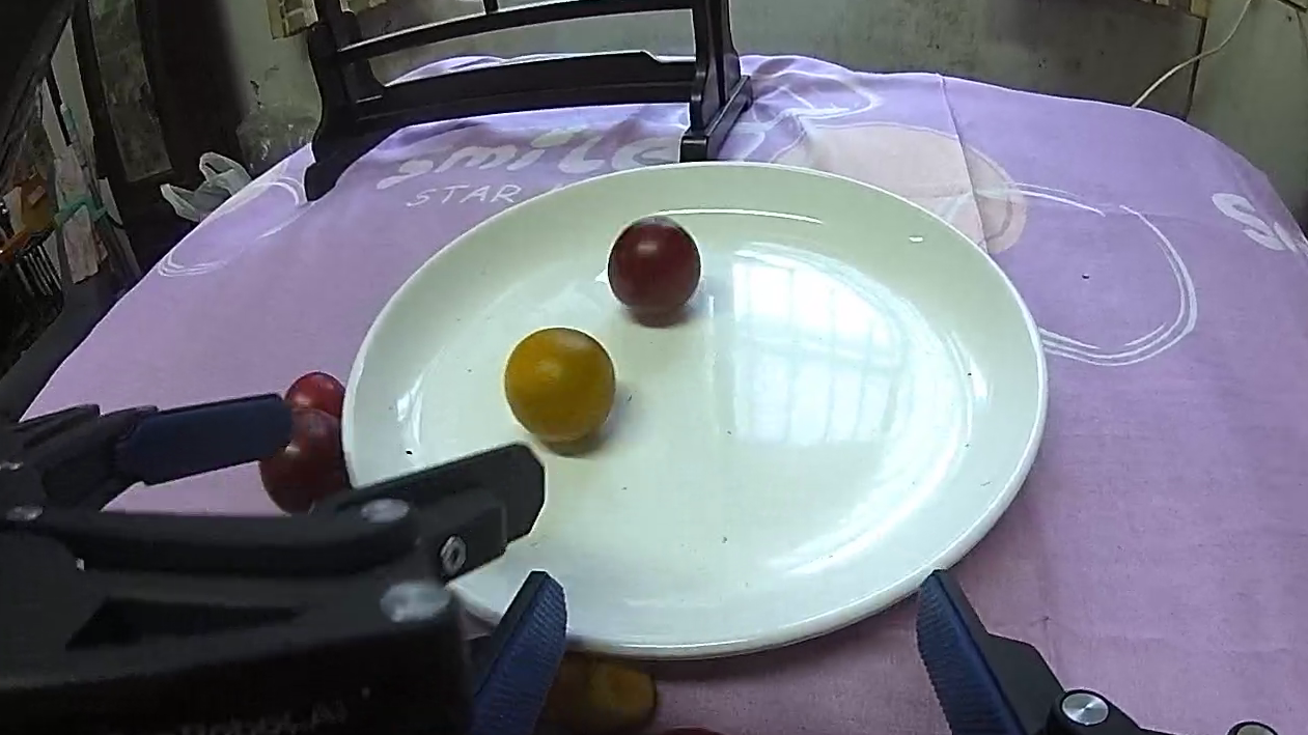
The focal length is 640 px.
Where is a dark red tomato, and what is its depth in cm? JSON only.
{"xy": [655, 270], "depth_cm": 24.2}
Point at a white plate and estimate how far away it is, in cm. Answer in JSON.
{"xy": [844, 501], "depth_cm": 20.0}
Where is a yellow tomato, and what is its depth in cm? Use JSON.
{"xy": [561, 384], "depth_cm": 20.0}
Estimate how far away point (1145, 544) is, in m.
0.18
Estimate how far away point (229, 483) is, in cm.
21.6
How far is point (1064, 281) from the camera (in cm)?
27.8
